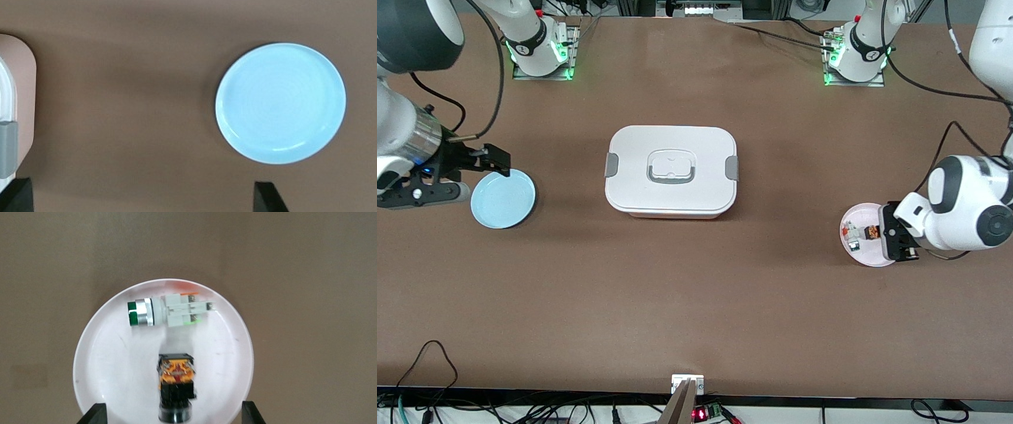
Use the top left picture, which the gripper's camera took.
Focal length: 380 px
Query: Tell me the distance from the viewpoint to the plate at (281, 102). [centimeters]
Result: Around 54.7 centimeters
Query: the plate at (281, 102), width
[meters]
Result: Around 0.186 meters
